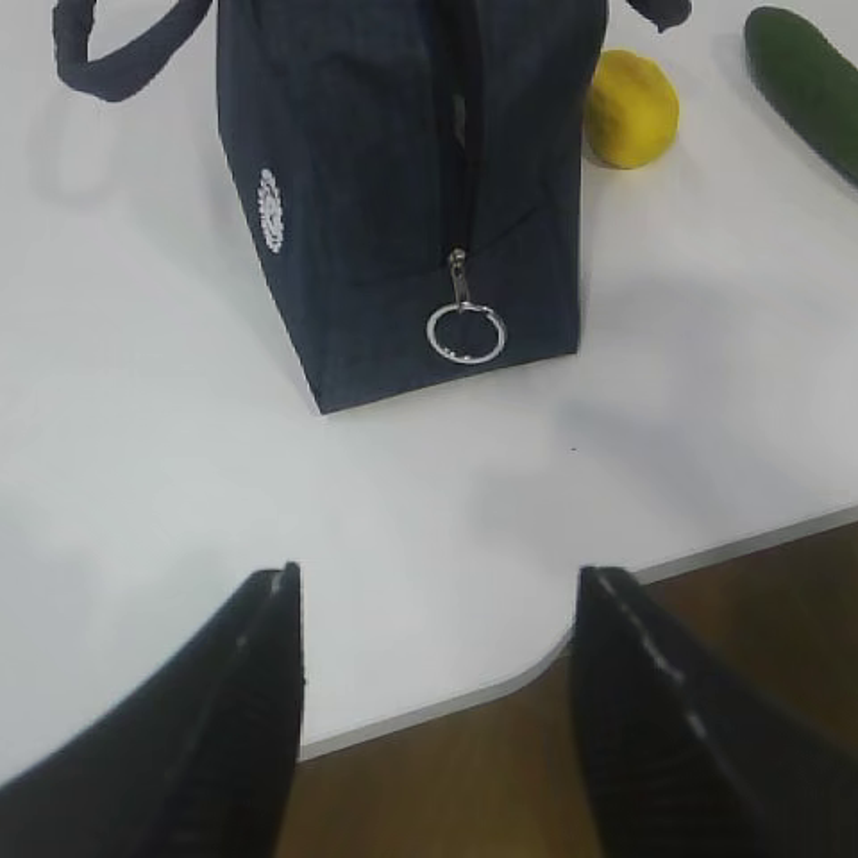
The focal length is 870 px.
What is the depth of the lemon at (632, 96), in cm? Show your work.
Real size ≈ 5.4 cm
Opposite edges: (627, 169), (636, 55)
Apparent size = √((636 − 627)² + (169 − 55)²) = 114 px
Distance from the camera = focal length × real size ÷ apparent size = 870 × 5.4 ÷ 114 = 41.2 cm
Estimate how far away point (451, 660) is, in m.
0.29
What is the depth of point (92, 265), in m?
0.40
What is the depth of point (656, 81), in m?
0.42
